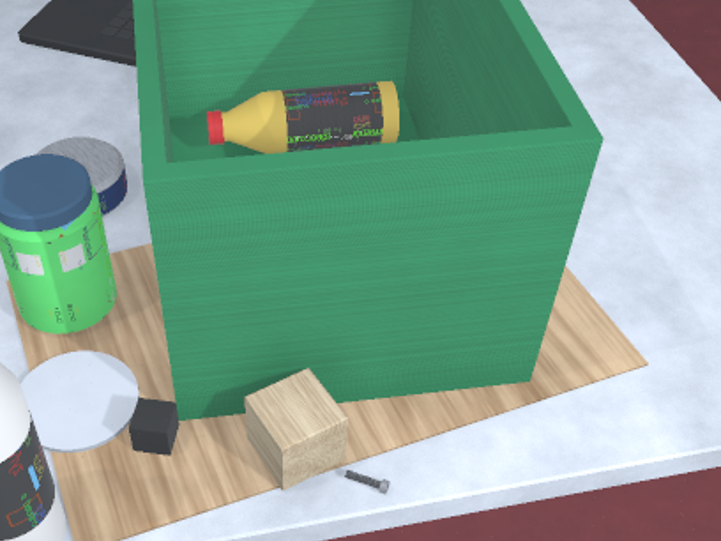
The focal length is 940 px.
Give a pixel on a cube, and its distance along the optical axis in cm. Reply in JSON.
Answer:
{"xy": [295, 428], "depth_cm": 59.9}

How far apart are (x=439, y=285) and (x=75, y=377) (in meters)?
0.278

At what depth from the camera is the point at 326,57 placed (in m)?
0.903

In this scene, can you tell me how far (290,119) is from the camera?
0.839 meters

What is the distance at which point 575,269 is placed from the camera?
0.794m

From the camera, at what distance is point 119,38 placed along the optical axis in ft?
3.268

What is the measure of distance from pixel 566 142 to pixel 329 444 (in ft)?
0.793

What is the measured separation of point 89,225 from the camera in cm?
65.5

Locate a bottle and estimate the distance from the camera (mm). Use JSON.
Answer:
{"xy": [311, 119], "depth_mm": 842}

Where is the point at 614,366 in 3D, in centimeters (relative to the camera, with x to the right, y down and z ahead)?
(18.8, 7.3, 71.8)

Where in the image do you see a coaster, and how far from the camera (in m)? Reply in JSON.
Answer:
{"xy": [80, 400], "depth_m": 0.660}

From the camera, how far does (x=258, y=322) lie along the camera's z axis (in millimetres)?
601

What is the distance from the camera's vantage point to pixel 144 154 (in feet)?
1.705

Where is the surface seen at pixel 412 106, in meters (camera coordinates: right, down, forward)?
(0.048, -0.156, 0.918)

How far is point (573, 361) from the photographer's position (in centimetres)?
71.9

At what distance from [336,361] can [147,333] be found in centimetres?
16.6
